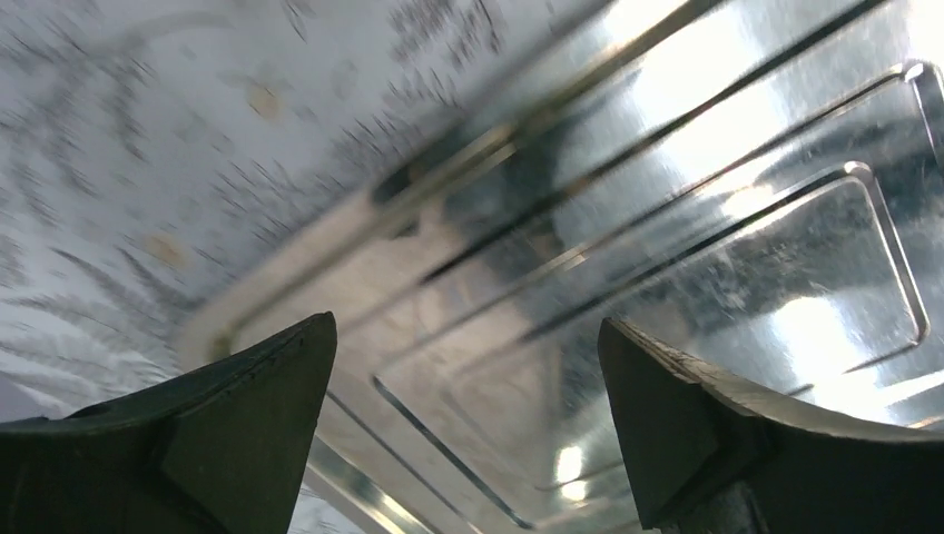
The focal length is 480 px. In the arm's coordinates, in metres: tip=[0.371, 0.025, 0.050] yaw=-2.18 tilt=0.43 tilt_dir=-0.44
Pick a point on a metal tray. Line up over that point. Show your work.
Metal tray: at (686, 188)
Where the gripper would land: (476, 278)
Offset right in the image ≈ 0.071 m
Offset up in the image ≈ 0.038 m
Image right, in the arm's axes = (cos(yaw), sin(yaw)) = (cos(-2.18), sin(-2.18)) = (-0.572, -0.820)
Image up, in the arm's axes = (-sin(yaw), cos(yaw)) = (0.820, -0.572)
Move = offset right × image right + offset up × image up = 0.071 × (-0.572, -0.820) + 0.038 × (0.820, -0.572) = (-0.009, -0.080) m
New position = tip + move = (0.371, 0.025) + (-0.009, -0.080) = (0.362, -0.055) m
Length of the move = √((-0.009)² + (-0.080)²) = 0.081 m
Lined up already (within 0.02 m)? 0.081 ≥ 0.02, so no
